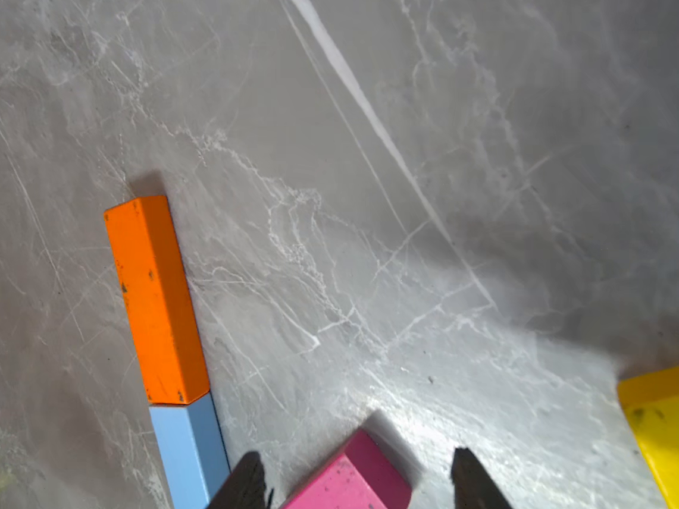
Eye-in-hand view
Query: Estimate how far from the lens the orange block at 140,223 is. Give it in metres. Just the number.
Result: 0.175
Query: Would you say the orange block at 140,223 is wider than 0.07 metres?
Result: No
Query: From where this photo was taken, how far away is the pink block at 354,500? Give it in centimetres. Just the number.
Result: 14.3
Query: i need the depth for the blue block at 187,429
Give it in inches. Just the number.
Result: 7.1
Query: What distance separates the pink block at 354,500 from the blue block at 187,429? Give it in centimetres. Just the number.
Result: 8.5
